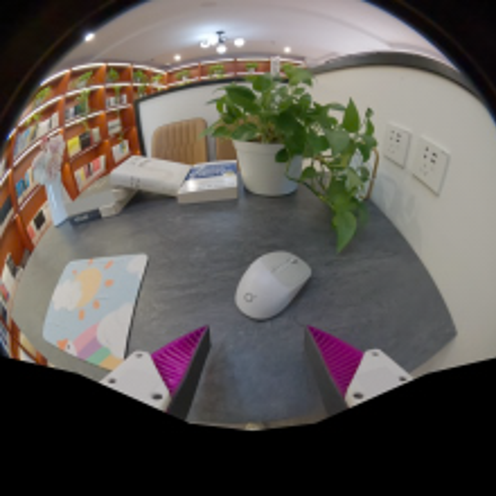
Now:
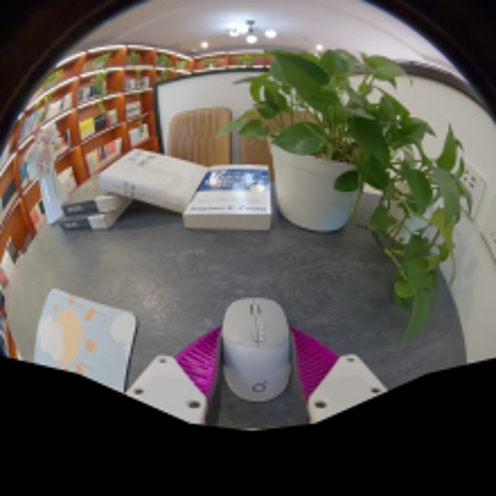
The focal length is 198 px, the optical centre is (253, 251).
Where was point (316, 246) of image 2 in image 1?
[271, 204]
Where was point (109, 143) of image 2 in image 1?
[94, 160]
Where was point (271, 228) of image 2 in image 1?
[239, 197]
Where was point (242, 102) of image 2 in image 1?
[215, 112]
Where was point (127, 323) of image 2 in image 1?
[140, 260]
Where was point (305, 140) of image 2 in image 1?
[247, 133]
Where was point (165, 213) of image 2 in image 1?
[161, 198]
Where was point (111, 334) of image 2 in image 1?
[127, 270]
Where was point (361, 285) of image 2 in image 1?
[305, 222]
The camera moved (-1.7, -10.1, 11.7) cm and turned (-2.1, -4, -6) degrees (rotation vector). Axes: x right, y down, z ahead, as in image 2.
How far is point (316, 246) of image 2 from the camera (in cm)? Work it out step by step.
Same point in image 1: (271, 204)
Lens distortion: small
Without the rotation = (271, 204) rotated by (2.1, 4, 6) degrees = (291, 199)
Parallax in y = 199 - 246 = -47 px
Pixels from centre = 199 - 251 = -52 px
Depth = (focal length * move down - pixels from centre * move ahead) / parallax = (198 * (-10.1) - (-52) * 11.7) / (-47) = (-1999.8 - (-608.4)) / (-47) = -1391.4 / (-47) = 29.6 cm
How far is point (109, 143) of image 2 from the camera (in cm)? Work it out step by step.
Same point in image 1: (94, 160)
Lens distortion: too large to triangulate
Depth ~ 157.0 cm
